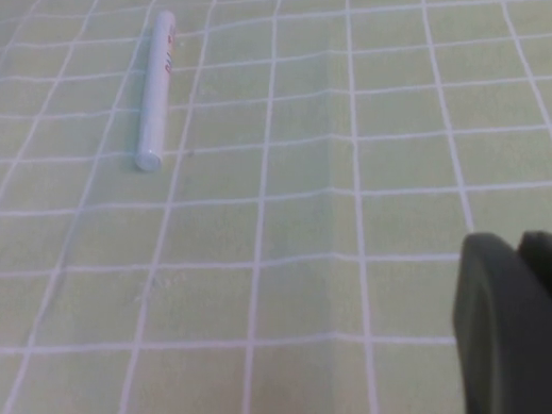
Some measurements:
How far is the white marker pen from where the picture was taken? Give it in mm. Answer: 350 millimetres
